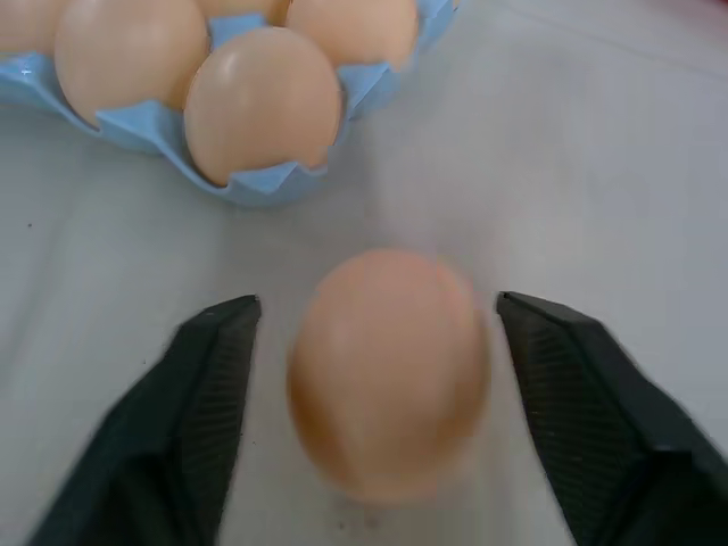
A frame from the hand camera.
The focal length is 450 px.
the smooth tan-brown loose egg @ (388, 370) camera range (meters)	0.079
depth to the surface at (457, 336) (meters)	0.084
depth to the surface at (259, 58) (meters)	0.113
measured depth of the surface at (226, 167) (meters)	0.120
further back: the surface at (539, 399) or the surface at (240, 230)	surface at (240, 230)
